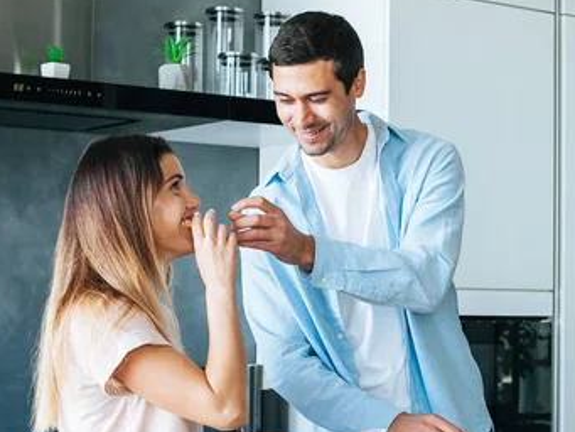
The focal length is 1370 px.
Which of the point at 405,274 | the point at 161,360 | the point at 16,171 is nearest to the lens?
the point at 161,360

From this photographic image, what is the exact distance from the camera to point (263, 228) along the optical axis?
226 centimetres

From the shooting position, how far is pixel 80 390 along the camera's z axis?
2082 mm

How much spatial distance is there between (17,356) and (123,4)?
3.59ft

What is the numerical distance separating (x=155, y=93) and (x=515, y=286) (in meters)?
1.25

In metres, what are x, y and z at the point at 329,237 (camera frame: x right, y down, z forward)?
(0.08, 0.04, 2.65)

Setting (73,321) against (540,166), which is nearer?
(73,321)

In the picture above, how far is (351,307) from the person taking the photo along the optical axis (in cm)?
261

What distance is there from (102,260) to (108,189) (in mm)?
122

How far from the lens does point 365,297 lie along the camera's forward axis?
7.95 ft

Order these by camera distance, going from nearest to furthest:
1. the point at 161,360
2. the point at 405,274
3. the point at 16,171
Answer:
the point at 161,360 < the point at 405,274 < the point at 16,171

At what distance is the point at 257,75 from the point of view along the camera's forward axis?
393 centimetres

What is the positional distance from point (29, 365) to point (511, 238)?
1446 mm

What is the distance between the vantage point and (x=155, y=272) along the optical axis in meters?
2.20

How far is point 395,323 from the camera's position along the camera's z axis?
260 centimetres

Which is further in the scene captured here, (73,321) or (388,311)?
(388,311)

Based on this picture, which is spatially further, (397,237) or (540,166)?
(540,166)

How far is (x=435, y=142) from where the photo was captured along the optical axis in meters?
2.69

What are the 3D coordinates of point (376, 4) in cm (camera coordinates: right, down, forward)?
(25, -59, 386)

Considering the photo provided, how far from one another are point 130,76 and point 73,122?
1.36ft

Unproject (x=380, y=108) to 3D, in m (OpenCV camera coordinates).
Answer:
(0.26, -0.30, 3.83)

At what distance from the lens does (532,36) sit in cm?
412

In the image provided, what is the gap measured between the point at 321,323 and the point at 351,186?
30 centimetres
